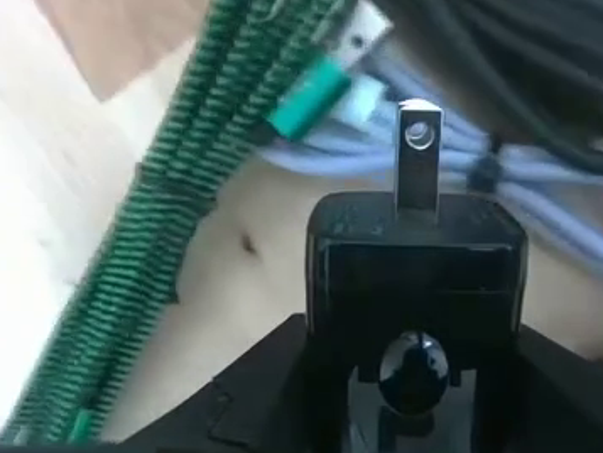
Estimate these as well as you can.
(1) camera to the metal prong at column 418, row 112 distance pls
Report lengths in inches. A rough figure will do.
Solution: 3 inches
